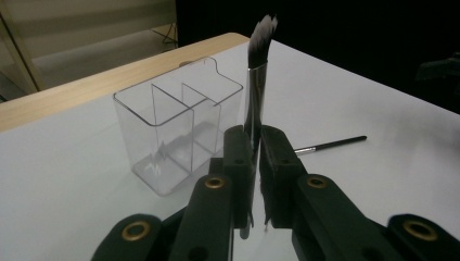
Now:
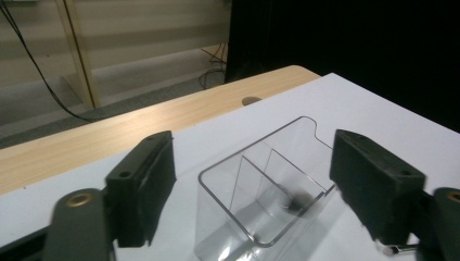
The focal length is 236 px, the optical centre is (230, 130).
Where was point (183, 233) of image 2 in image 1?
[123, 159]
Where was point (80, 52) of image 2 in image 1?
[15, 40]
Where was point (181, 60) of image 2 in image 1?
[132, 43]
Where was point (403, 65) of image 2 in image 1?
[333, 29]
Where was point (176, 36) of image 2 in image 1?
[122, 18]
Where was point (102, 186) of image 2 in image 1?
[49, 136]
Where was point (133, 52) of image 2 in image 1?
[78, 37]
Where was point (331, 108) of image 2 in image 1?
hidden
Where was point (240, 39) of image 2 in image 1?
[187, 16]
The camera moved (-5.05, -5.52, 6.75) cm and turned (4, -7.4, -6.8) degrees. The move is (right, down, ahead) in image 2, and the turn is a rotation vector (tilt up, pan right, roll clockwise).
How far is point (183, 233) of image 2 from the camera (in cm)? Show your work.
In image 1: (123, 159)
Lens distortion: small
Without the rotation = (123, 159) rotated by (-4, 7.4, 6.8) degrees = (154, 163)
Disparity in y = 163 - 233 = -70 px
Pixels from centre = 163 - 130 = 33 px
Depth = (focal length · move down - pixels from centre · move ahead) / disparity = (236 · (-5.52) - 33 · 6.75) / (-70) = (-1302.72 - 222.75) / (-70) = -1525.47 / (-70) = 21.8 cm
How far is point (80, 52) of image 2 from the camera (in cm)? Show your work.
In image 1: (15, 40)
Lens distortion: small
Without the rotation = (15, 40) rotated by (-4, 7.4, 6.8) degrees = (79, 46)
Disparity in y = 46 - 52 = -6 px, too small to triangulate
Depth ≈ 115.8 cm
